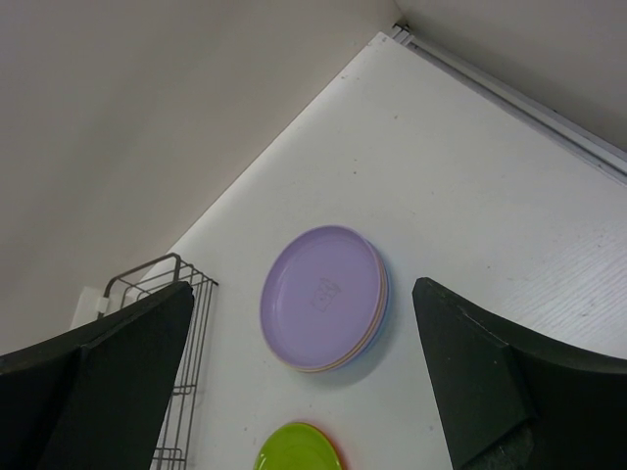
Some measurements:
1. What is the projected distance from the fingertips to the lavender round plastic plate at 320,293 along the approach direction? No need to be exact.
Around 22 centimeters forward.
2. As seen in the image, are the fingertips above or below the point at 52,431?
In the image, the fingertips are above the point at 52,431.
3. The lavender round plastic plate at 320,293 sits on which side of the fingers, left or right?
Easy: right.
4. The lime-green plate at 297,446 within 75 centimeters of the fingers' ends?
yes
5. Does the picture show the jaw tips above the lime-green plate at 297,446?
Yes.
